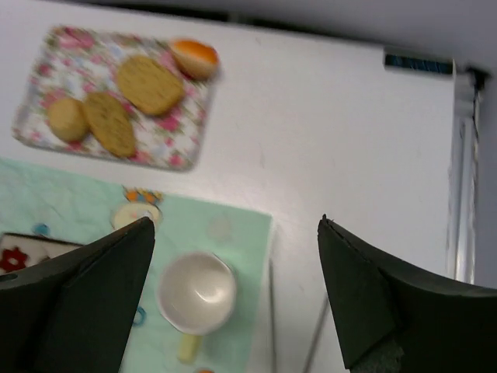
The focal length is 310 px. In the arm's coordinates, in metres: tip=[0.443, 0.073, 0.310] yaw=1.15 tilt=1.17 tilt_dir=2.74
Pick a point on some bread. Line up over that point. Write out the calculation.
Bread: at (152, 88)
Going straight down, the gripper lands at: (253, 260)
Offset right in the image: about -0.157 m
Offset up in the image: about 0.253 m
Image right, in the arm's axes = (cos(yaw), sin(yaw)) = (cos(1.15), sin(1.15)) = (0.408, 0.913)
Image up, in the arm's axes = (-sin(yaw), cos(yaw)) = (-0.913, 0.408)
Move = offset right * image right + offset up * image up = -0.157 * (0.408, 0.913) + 0.253 * (-0.913, 0.408) = (-0.295, -0.040) m
Goal = tip + move = (0.443, 0.073) + (-0.295, -0.040) = (0.148, 0.033) m
Distance to move = sqrt((-0.295)^2 + (-0.040)^2) = 0.298 m
Lined up before moving (within 0.02 m)? 0.298 >= 0.02, so no
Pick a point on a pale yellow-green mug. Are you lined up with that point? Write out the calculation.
Pale yellow-green mug: at (196, 294)
Going straight down, the gripper lands at: (253, 260)
Offset right in the image: about -0.058 m
Offset up in the image: about -0.042 m
Image right, in the arm's axes = (cos(yaw), sin(yaw)) = (cos(1.15), sin(1.15)) = (0.408, 0.913)
Image up, in the arm's axes = (-sin(yaw), cos(yaw)) = (-0.913, 0.408)
Move = offset right * image right + offset up * image up = -0.058 * (0.408, 0.913) + (-0.042) * (-0.913, 0.408) = (0.015, -0.070) m
Goal = tip + move = (0.443, 0.073) + (0.015, -0.070) = (0.458, 0.003) m
Distance to move = sqrt(0.015^2 + (-0.070)^2) = 0.072 m
Lined up (within 0.02 m)? 0.072 >= 0.02, so no
